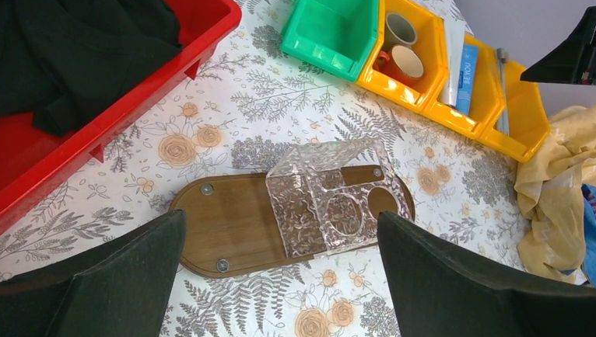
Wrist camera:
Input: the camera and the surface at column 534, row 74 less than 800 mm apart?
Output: Yep
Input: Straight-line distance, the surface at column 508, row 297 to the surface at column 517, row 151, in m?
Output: 0.630 m
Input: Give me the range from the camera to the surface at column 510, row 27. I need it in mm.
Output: 785 mm
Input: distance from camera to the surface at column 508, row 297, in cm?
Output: 6.4 cm
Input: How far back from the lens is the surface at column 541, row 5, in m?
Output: 0.733 m
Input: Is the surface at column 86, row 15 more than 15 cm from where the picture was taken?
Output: Yep
